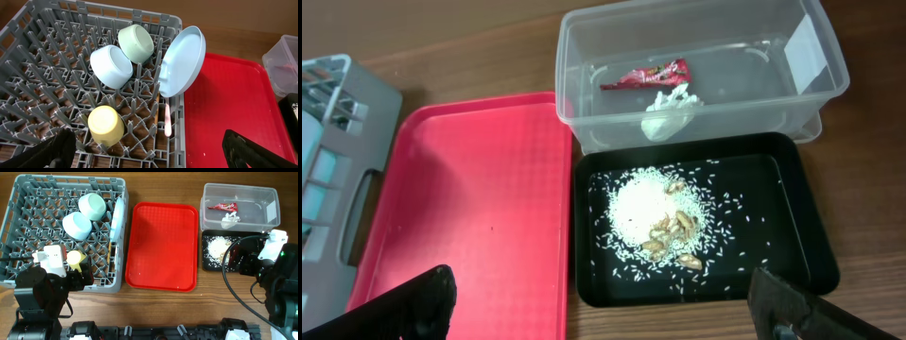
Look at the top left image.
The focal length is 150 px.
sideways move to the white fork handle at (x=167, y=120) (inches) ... 1.9 to the right
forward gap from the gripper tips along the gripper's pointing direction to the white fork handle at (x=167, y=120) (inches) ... 9.5
